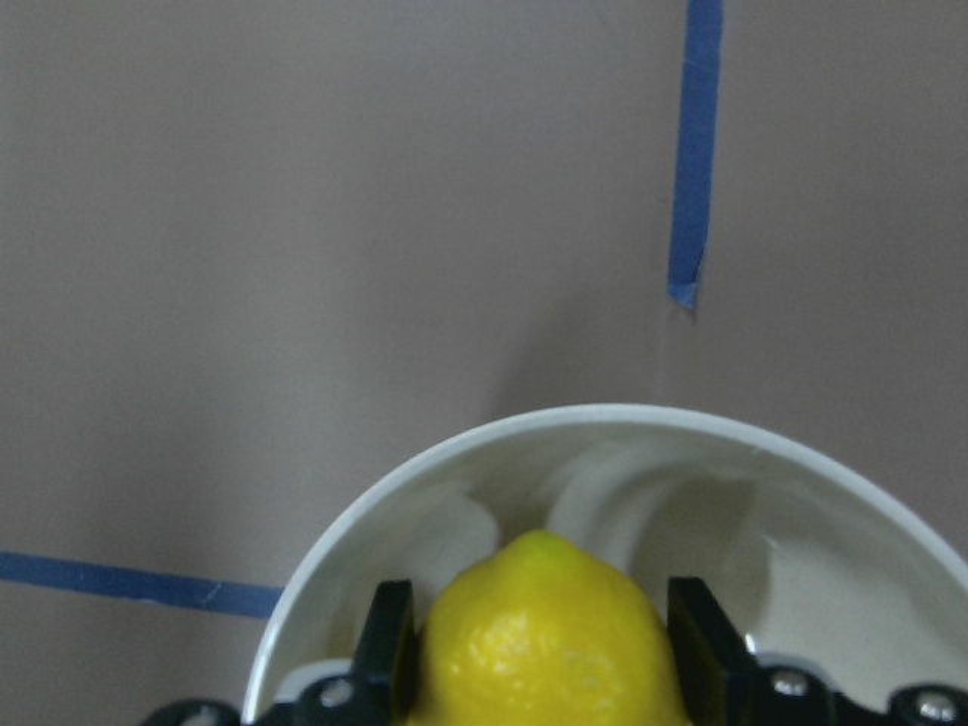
- distance from fingertips to the bowl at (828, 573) (cm): 8.2
- distance, fingertips to the lemon (cm): 3.0
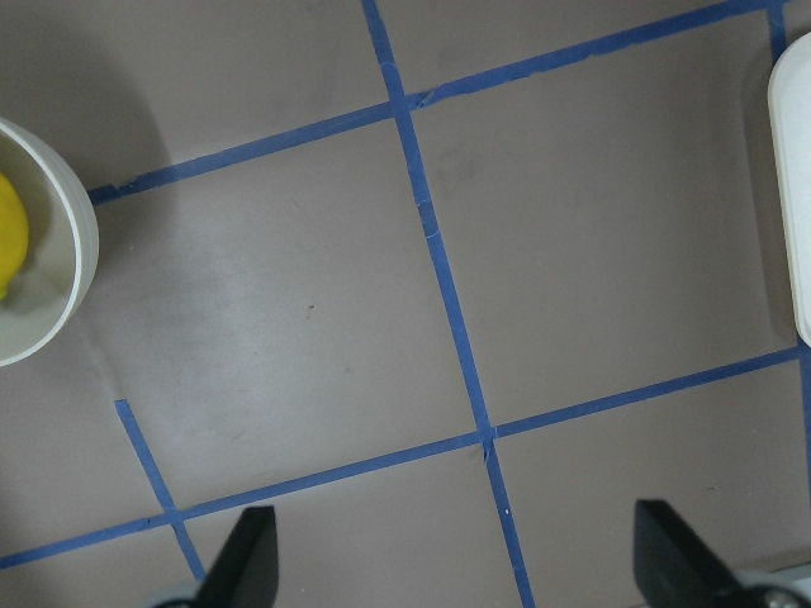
- distance from fingertips to the lemon (cm): 33.9
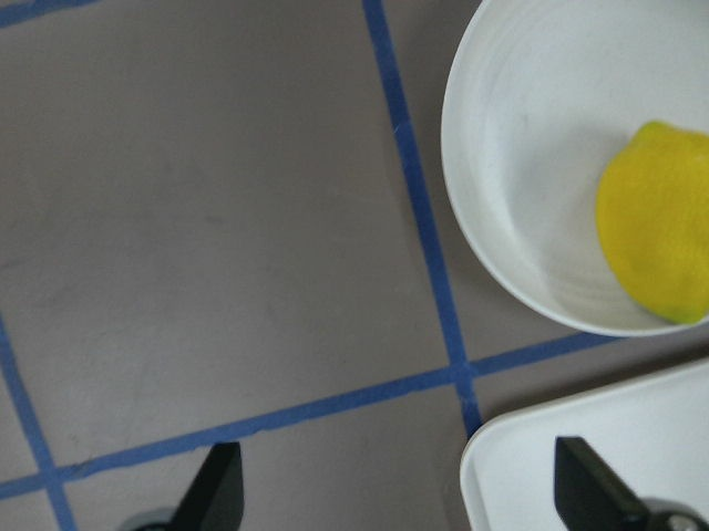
- distance from fingertips to the lemon (cm): 16.6
